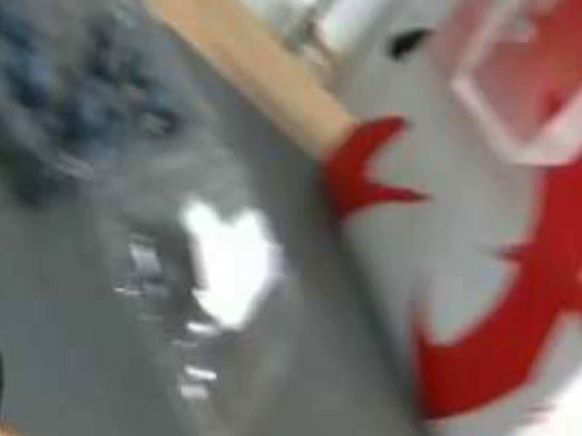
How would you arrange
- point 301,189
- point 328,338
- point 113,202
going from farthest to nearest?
point 301,189
point 328,338
point 113,202

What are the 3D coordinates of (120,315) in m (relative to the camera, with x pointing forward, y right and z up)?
(0.331, -0.082, -0.035)

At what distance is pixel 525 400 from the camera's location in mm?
516

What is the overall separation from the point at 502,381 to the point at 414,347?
0.074 m

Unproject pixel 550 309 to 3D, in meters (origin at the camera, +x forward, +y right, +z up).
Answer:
(0.519, 0.183, -0.050)

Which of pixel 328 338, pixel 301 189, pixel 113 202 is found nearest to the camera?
pixel 113 202

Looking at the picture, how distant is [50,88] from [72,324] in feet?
0.332

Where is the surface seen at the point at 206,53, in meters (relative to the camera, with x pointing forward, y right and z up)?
(0.670, -0.081, 0.115)

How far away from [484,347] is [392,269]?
3.77 inches

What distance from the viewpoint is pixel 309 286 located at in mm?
555

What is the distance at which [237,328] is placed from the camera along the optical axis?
40.6cm

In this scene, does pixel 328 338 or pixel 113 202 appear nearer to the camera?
pixel 113 202

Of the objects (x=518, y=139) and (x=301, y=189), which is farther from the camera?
(x=301, y=189)

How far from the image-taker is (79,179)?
0.343 m

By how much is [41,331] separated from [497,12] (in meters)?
0.436

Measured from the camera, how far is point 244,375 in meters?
0.392

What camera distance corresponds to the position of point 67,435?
263mm

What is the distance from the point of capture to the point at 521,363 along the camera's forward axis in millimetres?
522

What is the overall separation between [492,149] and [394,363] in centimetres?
15.6

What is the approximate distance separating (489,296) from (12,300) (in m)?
0.375

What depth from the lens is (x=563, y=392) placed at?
20.11 inches

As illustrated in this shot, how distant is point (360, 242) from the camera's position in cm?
63.5
